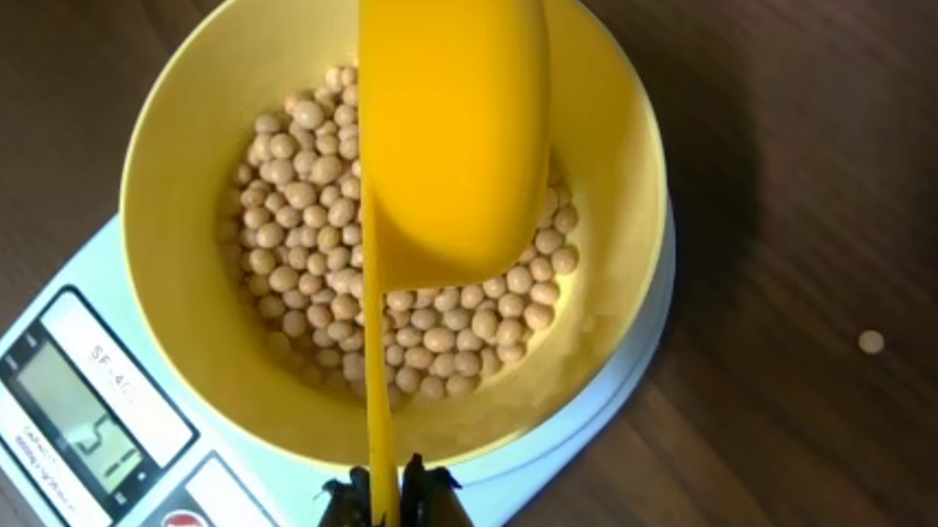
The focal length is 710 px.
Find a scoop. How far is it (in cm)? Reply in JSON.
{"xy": [453, 33], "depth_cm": 10.5}
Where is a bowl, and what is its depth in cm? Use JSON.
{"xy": [278, 33], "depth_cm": 17.4}
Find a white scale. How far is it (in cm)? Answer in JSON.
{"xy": [182, 510], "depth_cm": 21.3}
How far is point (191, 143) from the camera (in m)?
0.175
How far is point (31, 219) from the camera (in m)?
0.258
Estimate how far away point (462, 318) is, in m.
0.182
